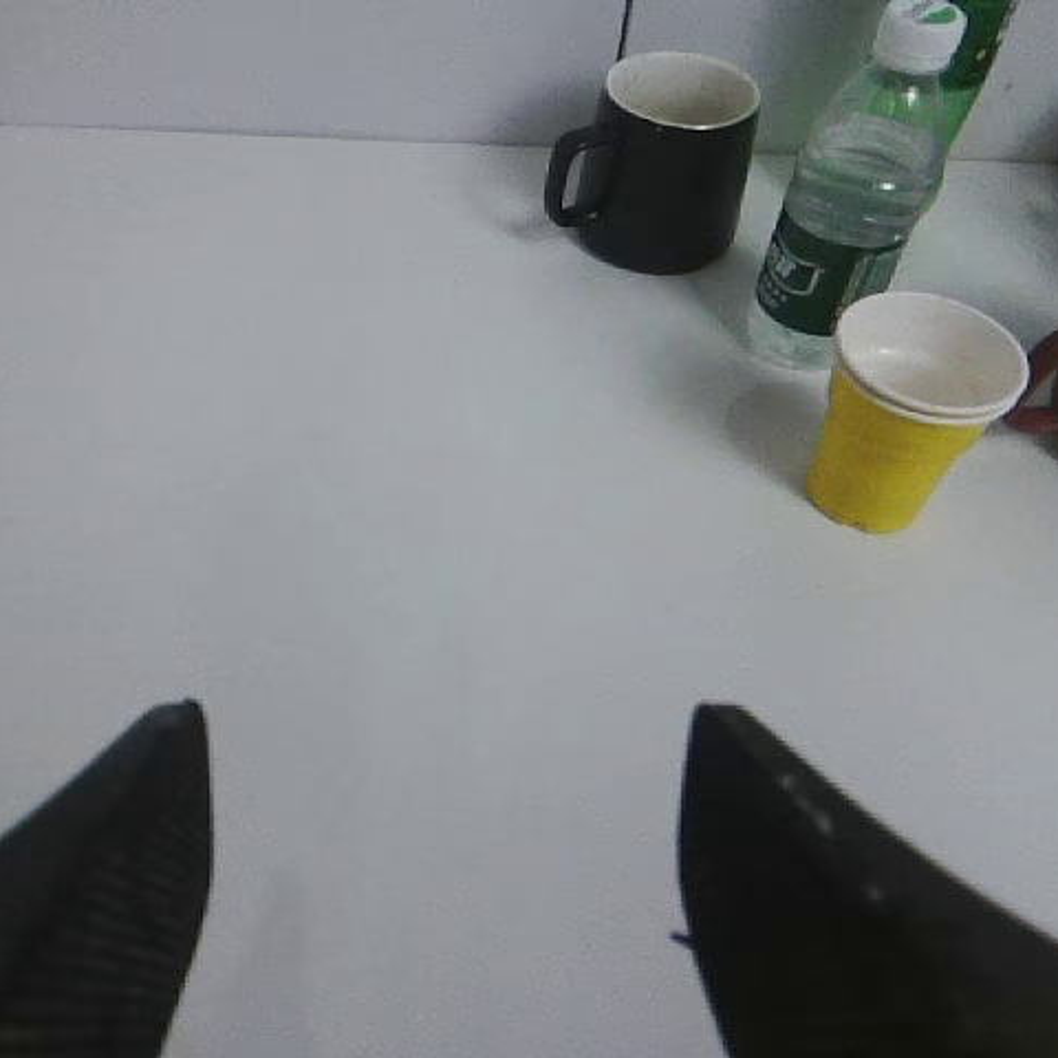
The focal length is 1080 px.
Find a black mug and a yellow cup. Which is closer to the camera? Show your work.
Black mug: pixel (666, 148), depth ≈ 54.2 cm
Yellow cup: pixel (931, 369), depth ≈ 45.6 cm
Comparison: 45.6 < 54.2
Answer: yellow cup
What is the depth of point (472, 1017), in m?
0.33
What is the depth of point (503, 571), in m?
0.45
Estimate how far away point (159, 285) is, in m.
0.57
